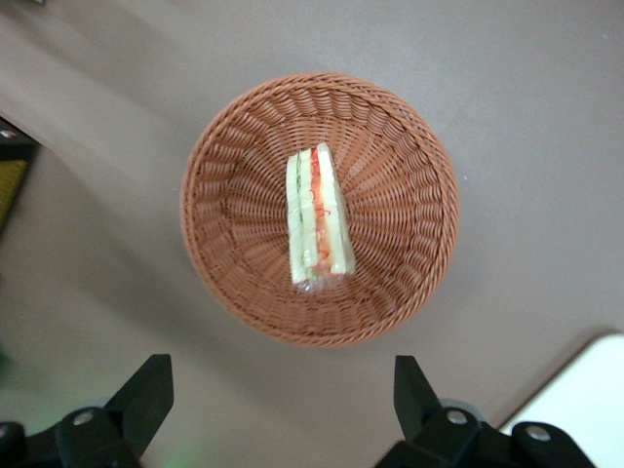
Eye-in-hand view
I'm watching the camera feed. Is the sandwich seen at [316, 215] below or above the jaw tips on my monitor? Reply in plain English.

The sandwich seen at [316, 215] appears above the jaw tips in the photo.

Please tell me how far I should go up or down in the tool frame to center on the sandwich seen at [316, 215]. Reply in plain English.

For the arm to point straight at the sandwich seen at [316, 215], its up/down shift in the tool frame is 4.1 centimetres up.

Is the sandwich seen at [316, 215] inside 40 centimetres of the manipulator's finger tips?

yes

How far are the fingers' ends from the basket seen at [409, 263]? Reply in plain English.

The basket seen at [409, 263] sits 29.1 centimetres from the gripper's fingertips.

